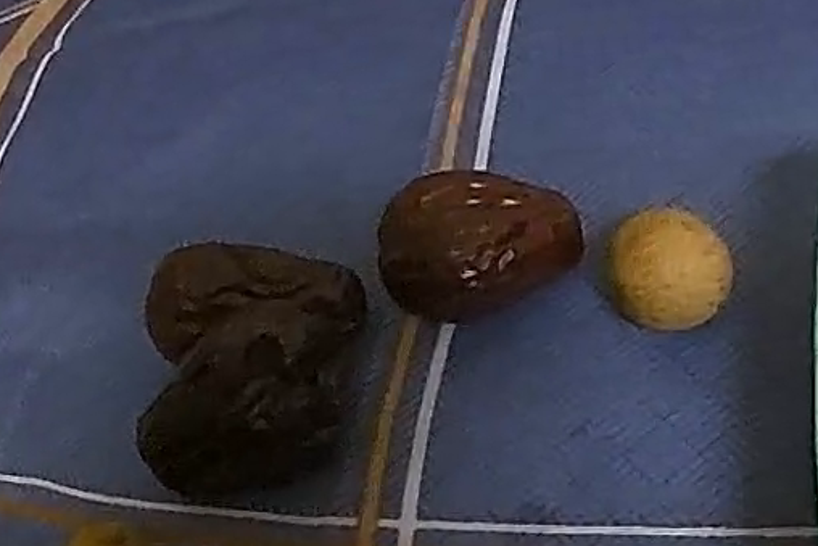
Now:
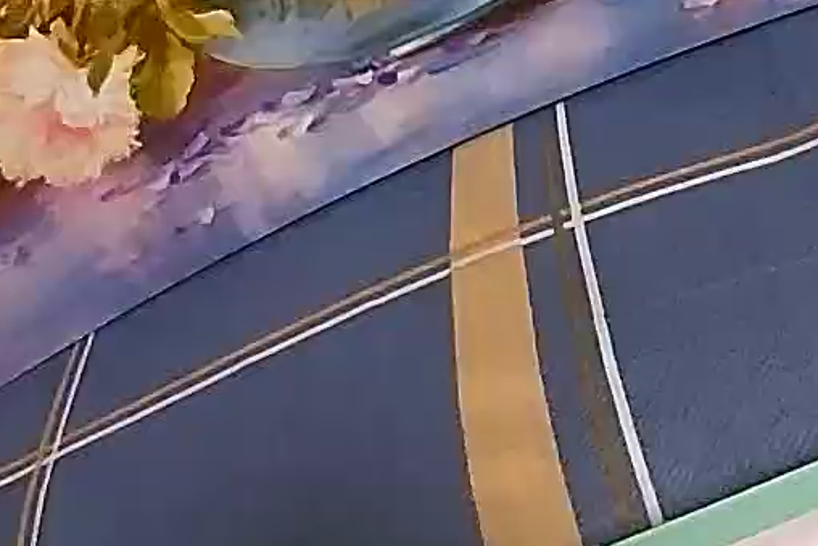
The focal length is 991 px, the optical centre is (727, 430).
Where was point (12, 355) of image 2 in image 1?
out of view
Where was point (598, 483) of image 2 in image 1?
out of view
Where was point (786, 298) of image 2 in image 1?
out of view
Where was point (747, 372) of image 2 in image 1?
out of view
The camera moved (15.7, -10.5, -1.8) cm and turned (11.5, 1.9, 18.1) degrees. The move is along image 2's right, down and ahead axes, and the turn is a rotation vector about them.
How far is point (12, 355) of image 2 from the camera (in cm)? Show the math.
Match in image 1: out of view, so can't triangulate
Depth by eye ≈ 37.0 cm
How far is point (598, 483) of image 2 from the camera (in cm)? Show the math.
Match in image 1: out of view, so can't triangulate
Depth by eye ≈ 25.2 cm
